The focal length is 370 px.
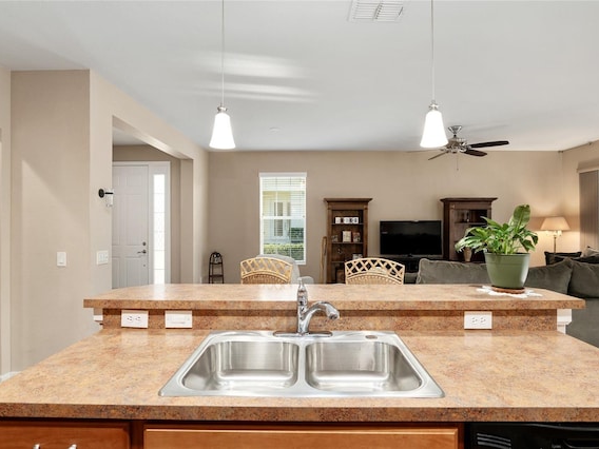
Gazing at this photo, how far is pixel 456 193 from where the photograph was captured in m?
6.81

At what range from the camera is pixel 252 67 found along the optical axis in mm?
3174

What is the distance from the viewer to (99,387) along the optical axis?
1058 mm

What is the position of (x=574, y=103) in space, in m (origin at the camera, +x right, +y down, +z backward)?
(3.08, -1.35, -4.14)

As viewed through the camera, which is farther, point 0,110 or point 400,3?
point 0,110

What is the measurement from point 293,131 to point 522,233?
4.03m

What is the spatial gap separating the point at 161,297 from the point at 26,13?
83.9 inches

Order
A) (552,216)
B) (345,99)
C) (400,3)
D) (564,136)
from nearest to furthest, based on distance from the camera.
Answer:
(400,3) < (345,99) < (564,136) < (552,216)

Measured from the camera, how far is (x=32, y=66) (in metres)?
3.15

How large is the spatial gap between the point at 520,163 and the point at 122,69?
6621mm

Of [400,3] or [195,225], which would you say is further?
[195,225]

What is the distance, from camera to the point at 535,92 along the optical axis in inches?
149

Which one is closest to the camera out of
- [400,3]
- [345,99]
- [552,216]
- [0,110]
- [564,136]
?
[400,3]

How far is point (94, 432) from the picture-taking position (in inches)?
38.9

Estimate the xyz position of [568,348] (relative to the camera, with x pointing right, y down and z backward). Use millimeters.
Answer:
(1000, 460, -1371)

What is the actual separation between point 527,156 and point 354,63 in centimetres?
524

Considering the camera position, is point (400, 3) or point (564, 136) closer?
point (400, 3)

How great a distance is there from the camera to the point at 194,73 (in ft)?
10.8

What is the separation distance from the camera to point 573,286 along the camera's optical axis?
3.17 metres

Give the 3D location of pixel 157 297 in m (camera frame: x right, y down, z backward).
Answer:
(-0.64, 0.33, -1.67)

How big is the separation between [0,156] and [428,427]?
12.4 feet

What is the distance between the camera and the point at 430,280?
10.7 feet

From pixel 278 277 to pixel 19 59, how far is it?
2758 mm
